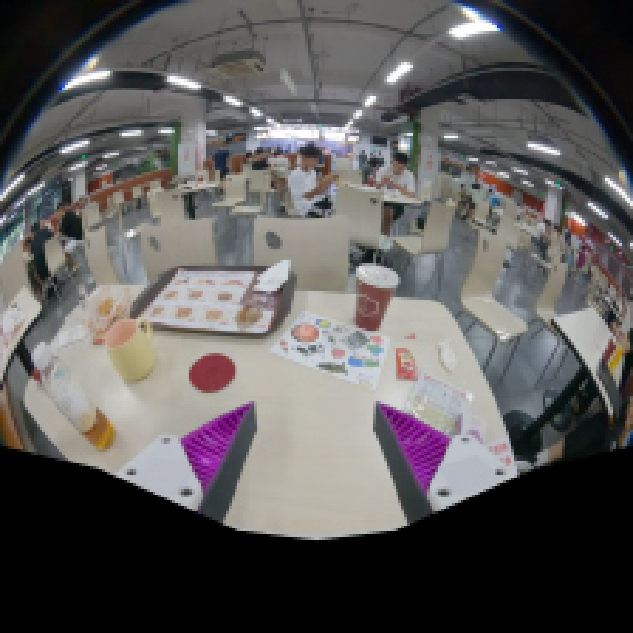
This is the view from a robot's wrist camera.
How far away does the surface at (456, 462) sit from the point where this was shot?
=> The surface at (456, 462) sits about 0.074 meters away.
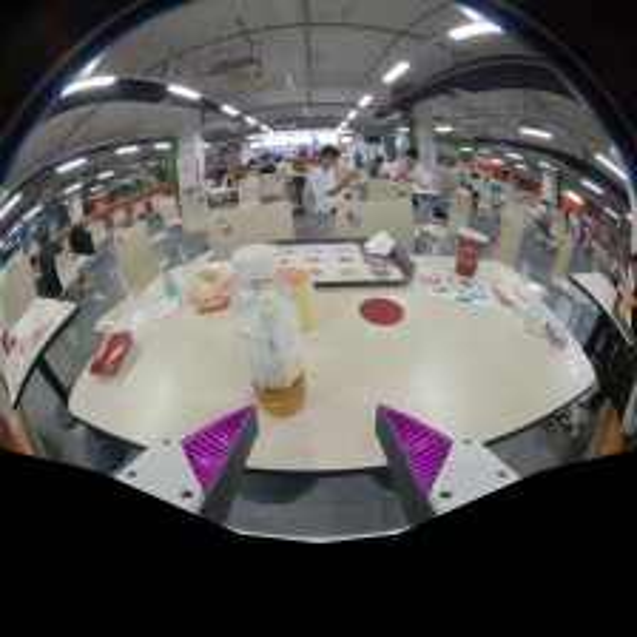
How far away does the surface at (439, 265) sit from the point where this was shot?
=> The surface at (439, 265) sits about 0.661 meters away.
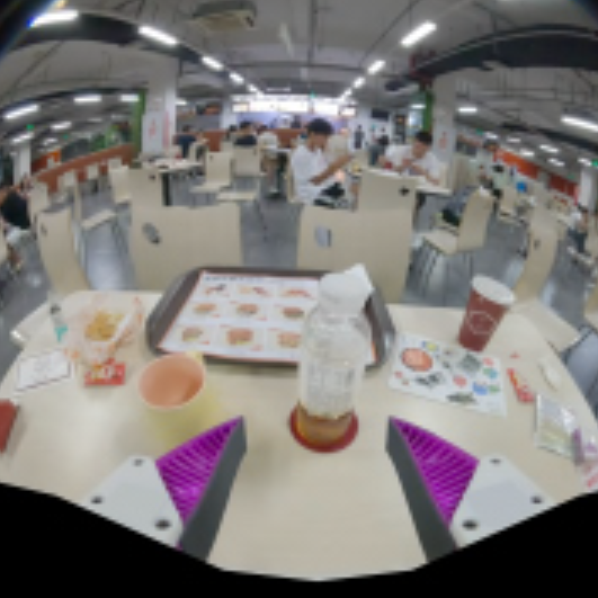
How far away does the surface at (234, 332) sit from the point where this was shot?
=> The surface at (234, 332) sits about 0.499 meters away.
